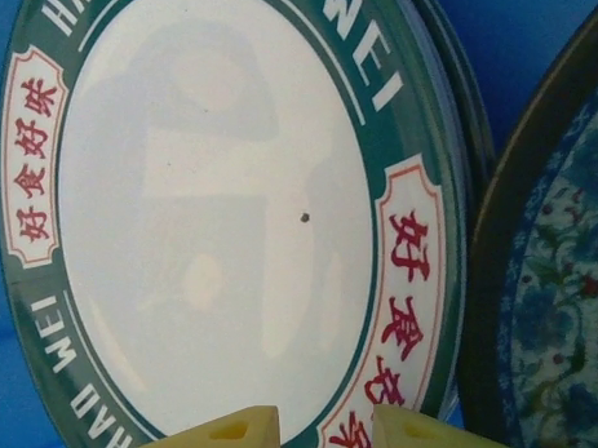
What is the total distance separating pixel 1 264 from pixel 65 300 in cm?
3.0

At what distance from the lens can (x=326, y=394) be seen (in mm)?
115

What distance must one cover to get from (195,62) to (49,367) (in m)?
0.124

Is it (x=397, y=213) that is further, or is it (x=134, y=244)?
(x=134, y=244)

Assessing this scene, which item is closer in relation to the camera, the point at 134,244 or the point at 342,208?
the point at 342,208

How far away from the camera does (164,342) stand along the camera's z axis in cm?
15.9

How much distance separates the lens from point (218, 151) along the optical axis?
0.134 m

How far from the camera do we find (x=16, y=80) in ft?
0.583

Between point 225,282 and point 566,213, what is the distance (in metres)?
0.089

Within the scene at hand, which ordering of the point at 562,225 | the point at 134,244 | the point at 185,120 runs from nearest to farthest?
the point at 562,225
the point at 185,120
the point at 134,244

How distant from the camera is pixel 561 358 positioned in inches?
3.25

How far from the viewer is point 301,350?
0.405ft

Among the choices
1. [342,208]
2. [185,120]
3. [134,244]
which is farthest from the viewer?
[134,244]

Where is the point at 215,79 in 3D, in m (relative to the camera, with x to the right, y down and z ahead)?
(-0.021, -0.036, 0.131)

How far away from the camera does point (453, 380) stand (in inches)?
3.46

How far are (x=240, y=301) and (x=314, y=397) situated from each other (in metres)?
0.033

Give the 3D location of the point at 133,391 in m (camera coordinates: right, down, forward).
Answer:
(-0.055, 0.056, 0.169)

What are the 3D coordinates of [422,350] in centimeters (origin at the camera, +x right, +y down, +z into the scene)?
(2.2, 2.3, 8.9)

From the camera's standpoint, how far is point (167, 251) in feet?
0.507

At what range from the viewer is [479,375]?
0.086 meters

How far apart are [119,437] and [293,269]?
3.73 inches

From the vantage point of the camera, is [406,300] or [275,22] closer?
[406,300]

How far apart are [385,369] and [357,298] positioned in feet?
0.056
